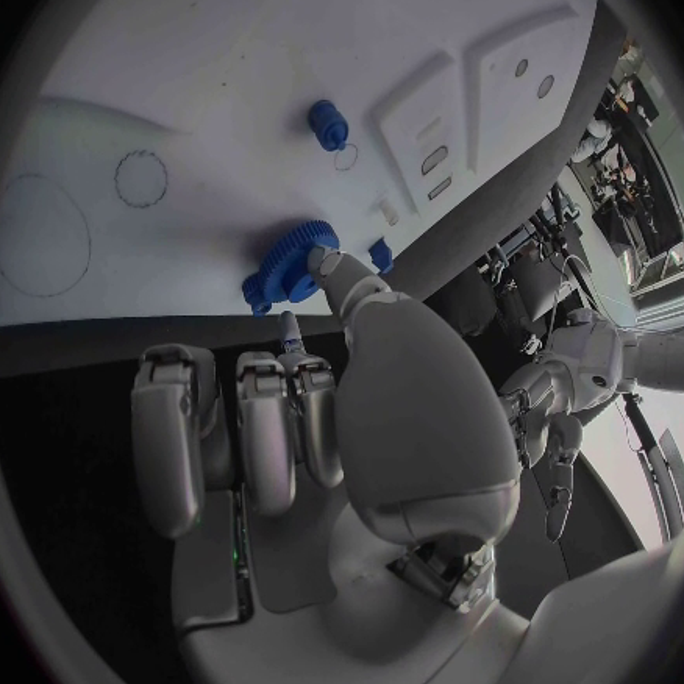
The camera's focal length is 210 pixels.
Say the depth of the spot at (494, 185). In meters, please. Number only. 0.20
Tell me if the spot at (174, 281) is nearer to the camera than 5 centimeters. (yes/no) No
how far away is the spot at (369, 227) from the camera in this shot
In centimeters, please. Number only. 16
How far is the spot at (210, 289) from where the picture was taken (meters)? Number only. 0.12
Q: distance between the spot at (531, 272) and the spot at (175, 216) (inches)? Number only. 70
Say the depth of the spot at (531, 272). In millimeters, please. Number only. 1086
